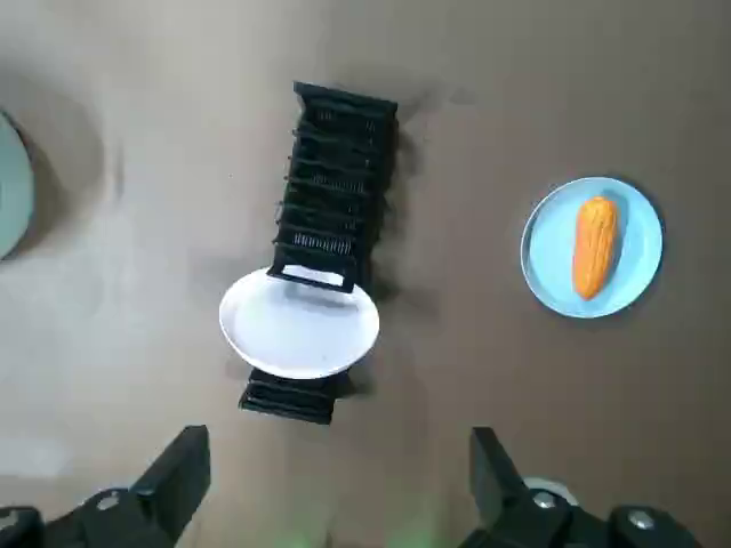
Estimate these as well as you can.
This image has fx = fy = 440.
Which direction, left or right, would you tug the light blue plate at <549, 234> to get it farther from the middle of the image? right
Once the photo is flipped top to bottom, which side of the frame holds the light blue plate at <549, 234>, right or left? right
